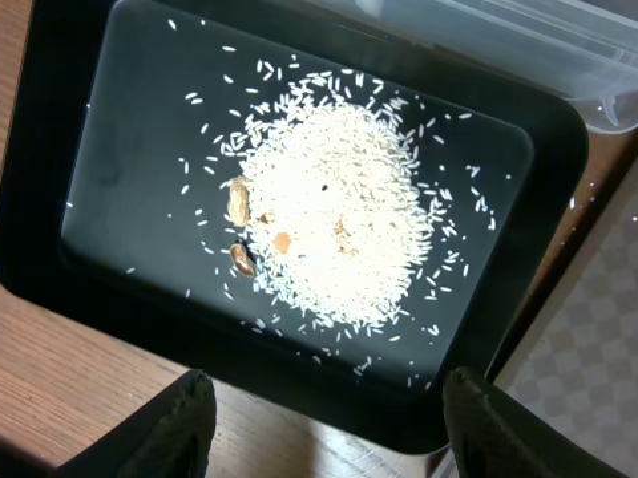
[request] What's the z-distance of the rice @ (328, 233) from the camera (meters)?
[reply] 0.244 m
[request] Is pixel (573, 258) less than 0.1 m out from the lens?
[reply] No
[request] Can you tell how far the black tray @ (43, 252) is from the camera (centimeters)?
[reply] 26.9 cm
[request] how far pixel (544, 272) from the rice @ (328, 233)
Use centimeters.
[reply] 12.1 cm
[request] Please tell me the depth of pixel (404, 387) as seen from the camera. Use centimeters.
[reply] 25.8 cm
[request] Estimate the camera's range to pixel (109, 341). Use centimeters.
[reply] 28.6 cm
